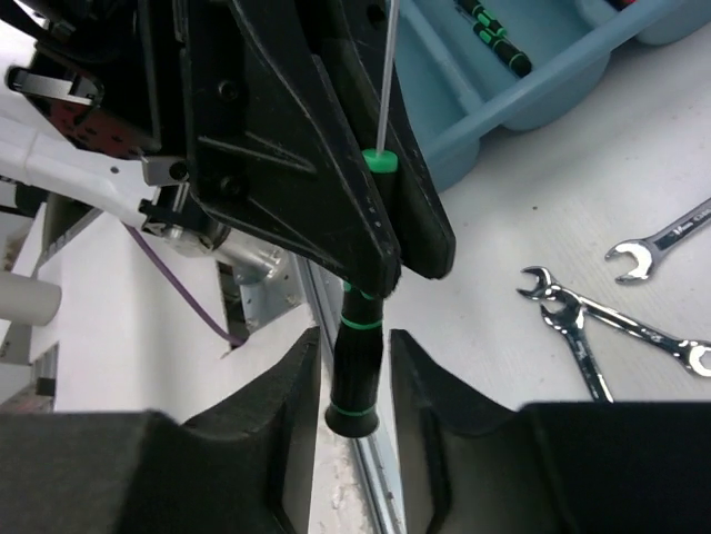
To list the screwdriver at [351, 417] after the wrench at [648, 250] when naming things across the image from one edge to the other, which edge, left or right, do you begin at? -> right
Suppose the screwdriver at [351, 417] is pushed on its right side, camera view. Does it slide toward the wrench at [648, 250]? -> no
If a printer prints this photo starting from its bottom edge, which of the screwdriver at [351, 417] or the wrench at [648, 250] gets printed first? -> the screwdriver
If a background remover erased everything farther away than the nearer of the wrench at [648, 250] and the screwdriver at [351, 417], would the wrench at [648, 250] survive? -> no
